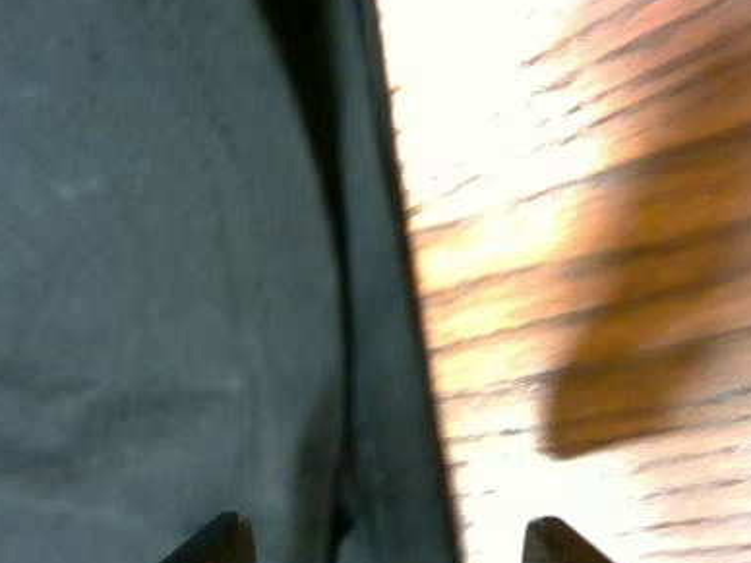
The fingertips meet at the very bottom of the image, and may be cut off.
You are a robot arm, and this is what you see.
How far in front of the end effector tip, along its axis, is the black fabric located at (95, 341)? A rough figure will do.
Answer:
0.04 m.
For alignment with the black fabric located at (95, 341), would you move the gripper left or right?
Answer:
Left.
Self-check: in my camera frame, up or down to aim at the black fabric located at (95, 341)?
Answer:
Up.
